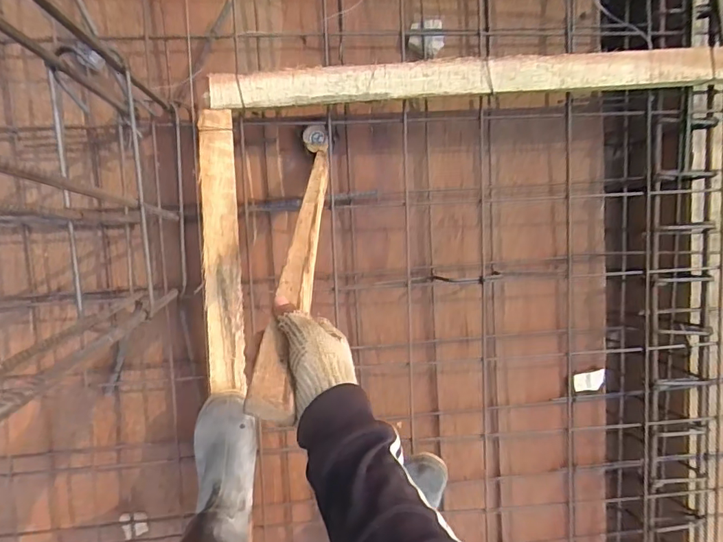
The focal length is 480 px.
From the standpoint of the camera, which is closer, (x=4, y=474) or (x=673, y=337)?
(x=4, y=474)

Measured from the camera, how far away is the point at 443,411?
1.036 metres

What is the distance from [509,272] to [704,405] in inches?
19.83

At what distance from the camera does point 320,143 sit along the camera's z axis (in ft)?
3.020

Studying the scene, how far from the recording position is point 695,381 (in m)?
1.094

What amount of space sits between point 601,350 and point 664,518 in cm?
45.2

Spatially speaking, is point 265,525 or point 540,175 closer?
point 265,525

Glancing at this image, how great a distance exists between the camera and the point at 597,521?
3.689ft

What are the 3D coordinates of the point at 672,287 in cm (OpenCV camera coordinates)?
(68.6, 3.7, 113.5)

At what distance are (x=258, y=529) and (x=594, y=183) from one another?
980 mm

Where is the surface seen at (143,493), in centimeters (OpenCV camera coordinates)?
(-44.4, 45.3, 95.2)

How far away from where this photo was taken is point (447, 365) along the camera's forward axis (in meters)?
1.038

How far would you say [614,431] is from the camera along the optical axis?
115.7 centimetres

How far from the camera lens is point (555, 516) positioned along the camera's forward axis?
1.067m

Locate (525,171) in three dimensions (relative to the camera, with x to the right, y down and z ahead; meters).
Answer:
(0.334, -0.206, 1.026)

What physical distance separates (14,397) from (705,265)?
1.184 m

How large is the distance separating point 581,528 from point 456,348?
505mm

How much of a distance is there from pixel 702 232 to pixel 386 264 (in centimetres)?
64.4

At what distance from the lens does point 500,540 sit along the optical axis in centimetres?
109.2

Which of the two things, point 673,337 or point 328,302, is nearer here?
point 328,302

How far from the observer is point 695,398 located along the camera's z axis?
110.2cm
